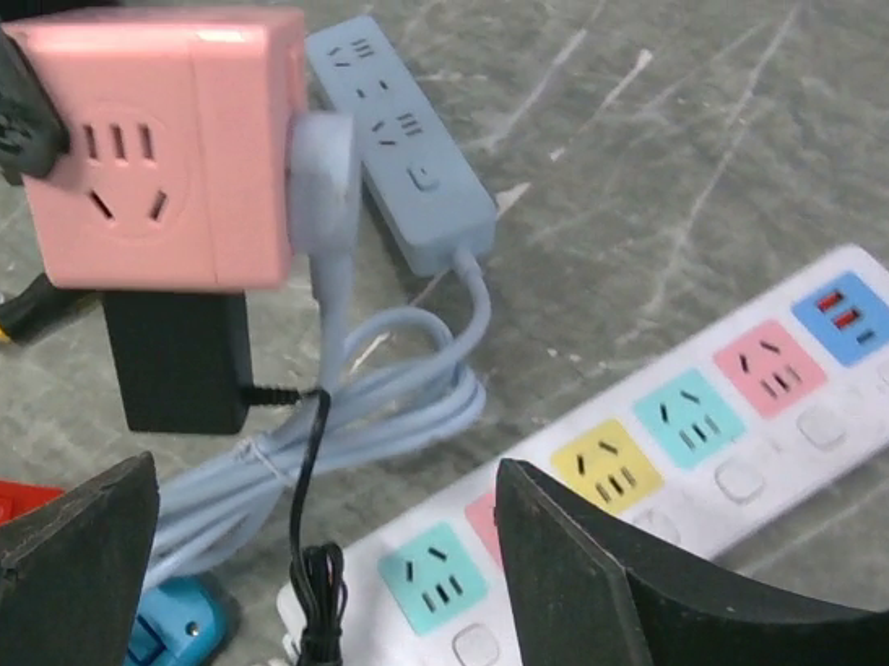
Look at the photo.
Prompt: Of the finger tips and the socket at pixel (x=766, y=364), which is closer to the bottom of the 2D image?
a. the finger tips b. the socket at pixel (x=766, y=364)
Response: a

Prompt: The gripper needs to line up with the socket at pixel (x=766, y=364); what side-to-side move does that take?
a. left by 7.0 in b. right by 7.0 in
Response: b

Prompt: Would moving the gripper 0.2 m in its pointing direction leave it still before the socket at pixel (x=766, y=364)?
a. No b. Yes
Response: a

